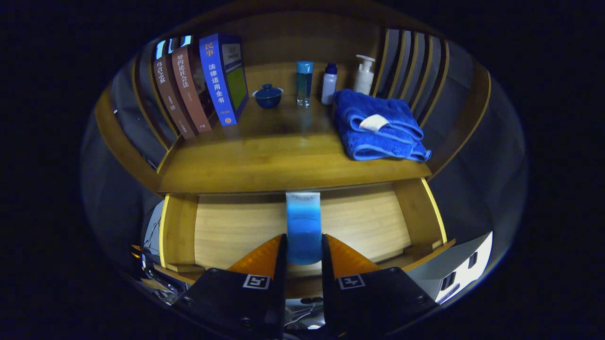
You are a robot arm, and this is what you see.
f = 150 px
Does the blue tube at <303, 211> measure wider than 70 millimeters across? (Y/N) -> N.
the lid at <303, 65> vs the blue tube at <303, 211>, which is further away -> The lid.
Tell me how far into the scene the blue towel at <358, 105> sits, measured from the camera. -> 226 millimeters.
